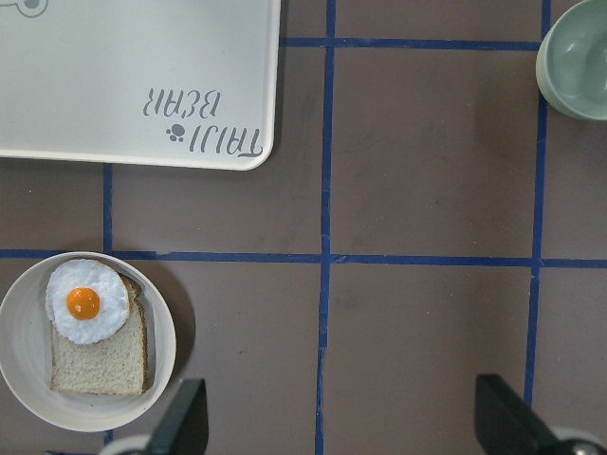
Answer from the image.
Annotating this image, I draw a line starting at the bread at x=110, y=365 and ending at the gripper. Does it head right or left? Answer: right
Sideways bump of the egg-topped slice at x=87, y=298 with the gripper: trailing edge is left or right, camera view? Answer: right
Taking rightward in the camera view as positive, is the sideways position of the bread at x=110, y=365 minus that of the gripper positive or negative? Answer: negative
